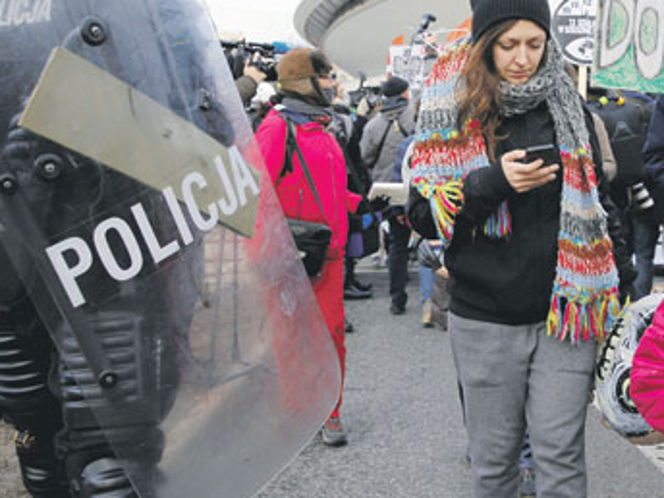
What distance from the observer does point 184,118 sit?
5.99 ft

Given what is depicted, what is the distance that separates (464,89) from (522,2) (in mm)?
302

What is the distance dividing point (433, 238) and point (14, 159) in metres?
1.17

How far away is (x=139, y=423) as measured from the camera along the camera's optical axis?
1802 mm

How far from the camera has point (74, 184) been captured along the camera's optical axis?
1.70 meters

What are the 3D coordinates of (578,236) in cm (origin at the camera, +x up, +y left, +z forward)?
(4, -72, 223)

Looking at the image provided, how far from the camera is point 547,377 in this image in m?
2.32

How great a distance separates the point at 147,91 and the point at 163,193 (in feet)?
0.73

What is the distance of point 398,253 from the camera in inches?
276

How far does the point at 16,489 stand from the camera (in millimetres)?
3482

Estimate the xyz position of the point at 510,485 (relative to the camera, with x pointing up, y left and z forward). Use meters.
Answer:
(-0.74, -0.56, 2.42)

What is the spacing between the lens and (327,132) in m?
4.13

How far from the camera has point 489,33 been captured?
89.0 inches

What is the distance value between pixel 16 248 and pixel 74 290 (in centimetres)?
14

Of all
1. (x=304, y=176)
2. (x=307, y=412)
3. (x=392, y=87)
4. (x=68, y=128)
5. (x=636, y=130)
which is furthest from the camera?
(x=392, y=87)

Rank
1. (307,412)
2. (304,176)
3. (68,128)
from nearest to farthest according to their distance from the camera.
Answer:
1. (68,128)
2. (307,412)
3. (304,176)

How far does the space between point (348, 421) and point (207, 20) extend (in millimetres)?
2887

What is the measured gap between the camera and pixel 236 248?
189cm

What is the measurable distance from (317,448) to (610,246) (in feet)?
7.17

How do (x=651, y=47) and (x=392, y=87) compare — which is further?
(x=392, y=87)

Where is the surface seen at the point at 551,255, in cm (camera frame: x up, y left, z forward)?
(-2, -66, 231)

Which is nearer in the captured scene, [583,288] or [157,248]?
[157,248]

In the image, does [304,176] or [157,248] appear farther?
[304,176]
